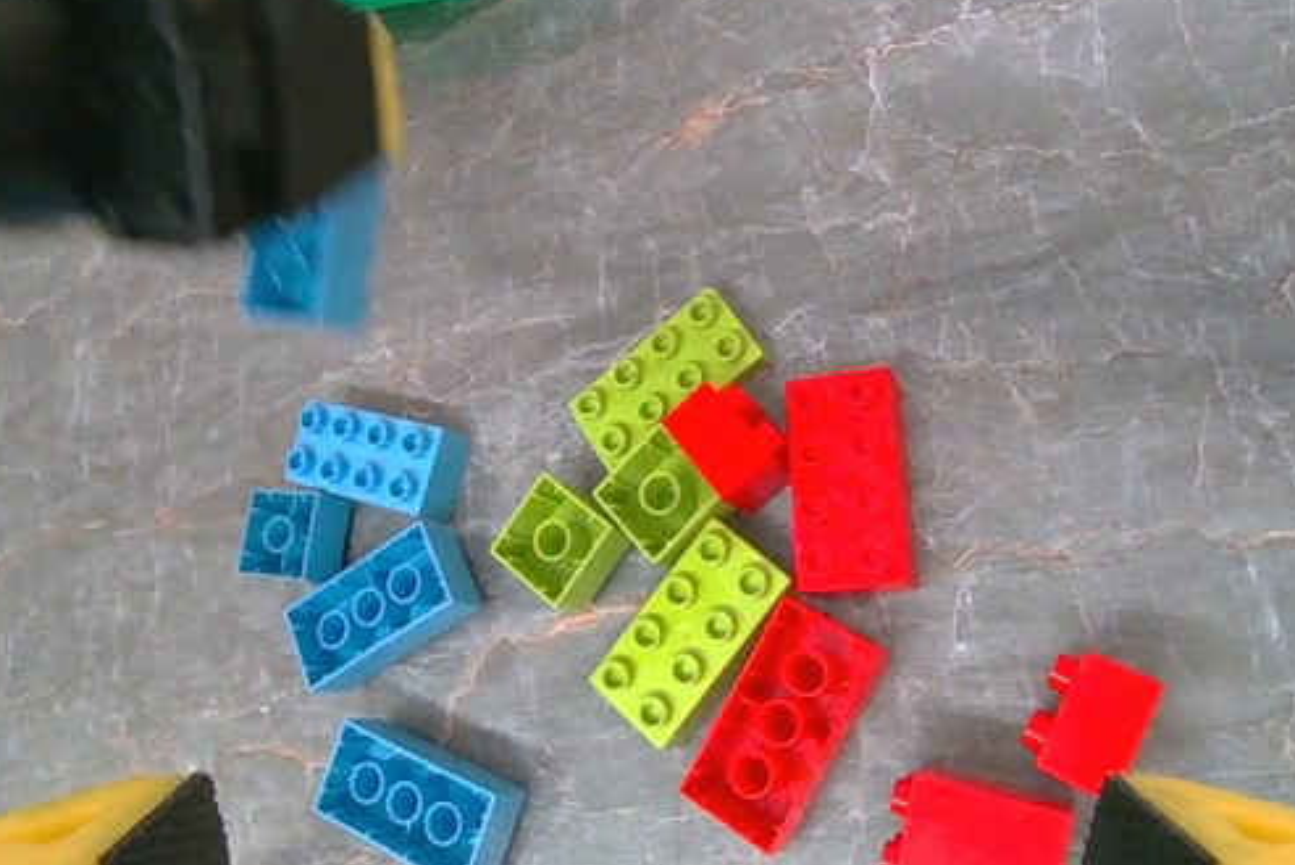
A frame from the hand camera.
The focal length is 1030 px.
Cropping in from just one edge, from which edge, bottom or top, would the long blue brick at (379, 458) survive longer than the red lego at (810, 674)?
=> bottom
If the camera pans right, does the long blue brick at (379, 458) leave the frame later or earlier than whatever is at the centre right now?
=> earlier
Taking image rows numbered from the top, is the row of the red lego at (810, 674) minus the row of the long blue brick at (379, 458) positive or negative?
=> positive
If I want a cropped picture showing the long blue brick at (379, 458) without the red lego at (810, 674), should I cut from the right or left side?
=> right
